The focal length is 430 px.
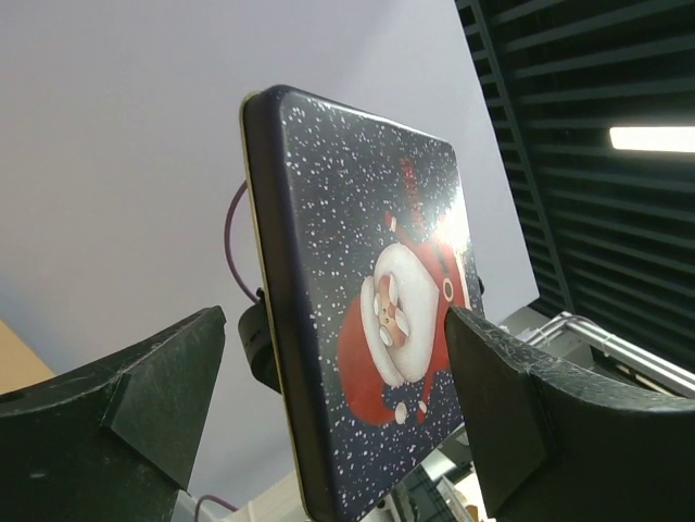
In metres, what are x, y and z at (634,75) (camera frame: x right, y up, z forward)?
(1.435, 0.966, 2.122)

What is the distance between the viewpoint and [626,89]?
7.124 feet

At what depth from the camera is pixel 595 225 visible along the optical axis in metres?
2.762

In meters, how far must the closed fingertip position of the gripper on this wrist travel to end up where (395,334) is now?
0.050

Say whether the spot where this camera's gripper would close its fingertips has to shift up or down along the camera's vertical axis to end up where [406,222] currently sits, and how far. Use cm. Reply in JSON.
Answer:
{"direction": "up", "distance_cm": 3.8}

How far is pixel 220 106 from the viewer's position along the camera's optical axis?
70.8 cm

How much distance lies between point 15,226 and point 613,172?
9.170ft

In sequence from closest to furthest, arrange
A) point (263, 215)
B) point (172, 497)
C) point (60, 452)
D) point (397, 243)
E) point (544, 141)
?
point (60, 452) < point (172, 497) < point (263, 215) < point (397, 243) < point (544, 141)

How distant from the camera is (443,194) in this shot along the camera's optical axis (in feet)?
0.805

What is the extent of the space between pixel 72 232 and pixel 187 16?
38.8 centimetres

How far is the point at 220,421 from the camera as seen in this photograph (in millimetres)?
858

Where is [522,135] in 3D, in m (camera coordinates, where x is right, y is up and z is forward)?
(1.200, 0.916, 2.942)

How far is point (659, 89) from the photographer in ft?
6.676

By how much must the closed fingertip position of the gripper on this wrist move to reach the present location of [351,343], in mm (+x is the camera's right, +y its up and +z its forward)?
(6, -13, 16)

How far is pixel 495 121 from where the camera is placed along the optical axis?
10.321ft

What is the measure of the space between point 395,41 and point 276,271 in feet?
2.502

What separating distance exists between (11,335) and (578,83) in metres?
2.794

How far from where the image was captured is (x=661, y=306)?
2612mm

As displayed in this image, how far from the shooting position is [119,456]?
0.278 ft

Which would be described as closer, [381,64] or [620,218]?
[381,64]

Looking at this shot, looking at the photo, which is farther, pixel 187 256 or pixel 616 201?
pixel 616 201

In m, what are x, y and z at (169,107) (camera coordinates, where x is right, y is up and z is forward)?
(-0.293, 0.259, 0.683)

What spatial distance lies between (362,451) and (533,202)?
10.931 ft

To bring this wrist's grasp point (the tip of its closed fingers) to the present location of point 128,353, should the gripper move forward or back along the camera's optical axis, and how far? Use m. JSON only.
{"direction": "back", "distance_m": 0.049}

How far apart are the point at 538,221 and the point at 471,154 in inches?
103.02

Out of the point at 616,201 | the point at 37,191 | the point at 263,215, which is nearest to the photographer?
the point at 263,215

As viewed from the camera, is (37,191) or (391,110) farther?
(391,110)
